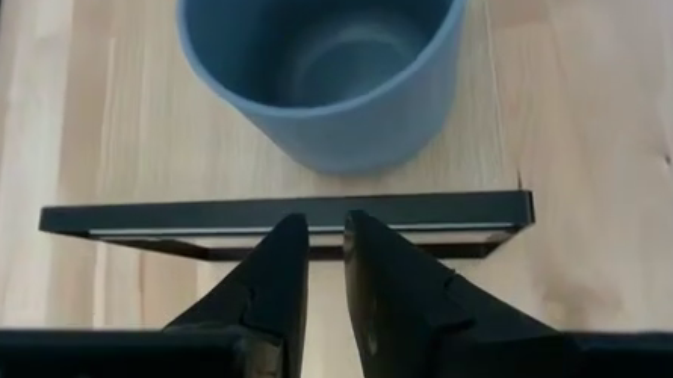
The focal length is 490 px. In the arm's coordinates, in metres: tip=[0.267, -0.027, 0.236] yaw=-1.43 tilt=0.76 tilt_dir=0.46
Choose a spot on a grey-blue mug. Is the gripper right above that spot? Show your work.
Grey-blue mug: at (327, 21)
Where the gripper would land: (397, 307)
Error right in the picture ≈ -0.010 m
Error up in the picture ≈ 0.116 m
Picture right, in the arm's axes = (cos(yaw), sin(yaw)) = (cos(-1.43), sin(-1.43)) = (0.140, -0.990)
Picture up, in the arm's axes = (-sin(yaw), cos(yaw)) = (0.990, 0.140)
Move = error right × picture right + error up × picture up = -0.010 × (0.140, -0.990) + 0.116 × (0.990, 0.140) = (0.113, 0.026) m
New position = tip + move = (0.267, -0.027) + (0.113, 0.026) = (0.380, -0.001) m
Length of the move = √(0.113² + 0.026²) = 0.116 m
Lined up (within 0.02 m)? 0.116 ≥ 0.02, so no
